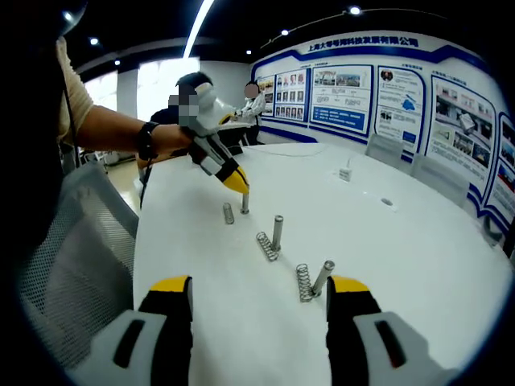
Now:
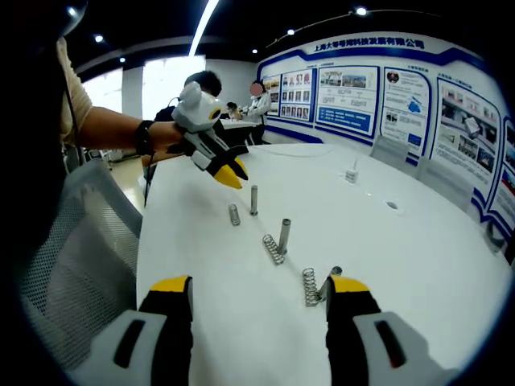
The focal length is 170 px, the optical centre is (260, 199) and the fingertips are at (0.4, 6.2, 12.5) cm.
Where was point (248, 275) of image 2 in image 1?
[242, 272]
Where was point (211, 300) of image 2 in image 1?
[207, 297]
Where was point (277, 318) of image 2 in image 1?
[272, 314]
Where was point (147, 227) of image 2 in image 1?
[144, 228]
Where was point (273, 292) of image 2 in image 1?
[267, 288]
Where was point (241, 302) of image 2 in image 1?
[237, 299]
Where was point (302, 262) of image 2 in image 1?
[295, 258]
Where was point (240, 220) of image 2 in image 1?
[234, 218]
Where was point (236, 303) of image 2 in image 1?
[231, 300]
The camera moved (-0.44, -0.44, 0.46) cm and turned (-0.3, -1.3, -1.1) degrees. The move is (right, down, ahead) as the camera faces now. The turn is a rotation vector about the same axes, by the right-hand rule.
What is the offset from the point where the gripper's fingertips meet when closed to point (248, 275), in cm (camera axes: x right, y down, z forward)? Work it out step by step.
Same point in image 1: (242, 272)
Lens distortion: small
Without the rotation = (242, 272) rotated by (0.3, 1.3, 1.1) degrees = (245, 270)
Shift in y = 270 − 275 = -5 px, too small to triangulate
Estimated depth ≈ 20.4 cm
Right of the camera ≈ -1.6 cm
Down from the camera ≈ 9.9 cm
From the fingertips = (right, down, depth) − fingertips = (-1.6, 9.9, 20.4) − (0.4, 6.2, 12.5) = (-2.0, 3.7, 7.9) cm
Is that point where the fingertips would close? no
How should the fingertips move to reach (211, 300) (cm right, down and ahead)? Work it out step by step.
Same point in image 1: (207, 297)
Lens distortion: too large to triangulate
Estimated depth ≈ 16.6 cm
Right of the camera ≈ -5.8 cm
Down from the camera ≈ 11.8 cm
From the fingertips = (right, down, depth) − fingertips = (-5.8, 11.8, 16.6) − (0.4, 6.2, 12.5) = (-6.2, 5.6, 4.1) cm
Is that point where the fingertips would close? no
